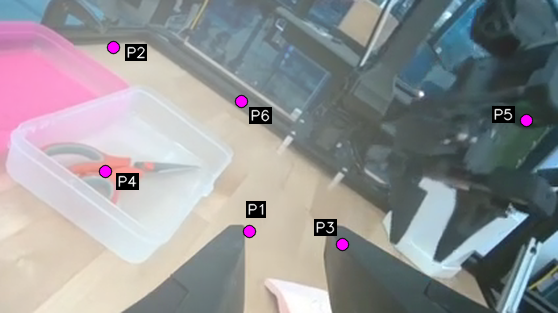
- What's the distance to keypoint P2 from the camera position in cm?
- about 66.7 cm
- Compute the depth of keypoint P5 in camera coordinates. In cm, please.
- about 39.7 cm
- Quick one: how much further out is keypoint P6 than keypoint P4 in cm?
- about 42.7 cm
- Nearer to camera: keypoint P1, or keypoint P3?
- keypoint P3
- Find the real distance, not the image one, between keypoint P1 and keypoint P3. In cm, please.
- about 37.3 cm
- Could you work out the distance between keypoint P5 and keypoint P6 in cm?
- about 49.1 cm
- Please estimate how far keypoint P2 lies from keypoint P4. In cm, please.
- about 37.8 cm
